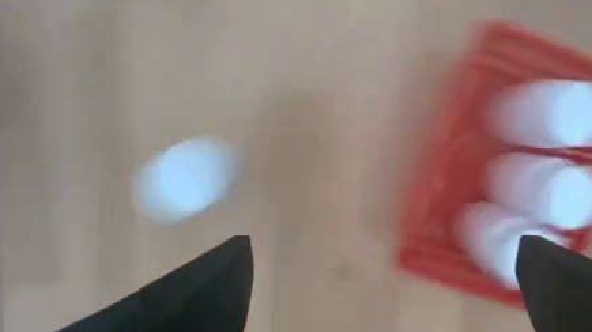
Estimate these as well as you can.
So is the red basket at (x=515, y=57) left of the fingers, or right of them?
right
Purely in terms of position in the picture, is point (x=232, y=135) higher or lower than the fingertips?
higher
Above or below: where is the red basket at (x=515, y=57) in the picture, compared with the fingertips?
above
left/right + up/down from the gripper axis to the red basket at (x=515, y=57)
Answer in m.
right by 0.111, up by 0.034
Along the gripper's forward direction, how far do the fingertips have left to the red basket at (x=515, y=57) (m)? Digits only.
0.216
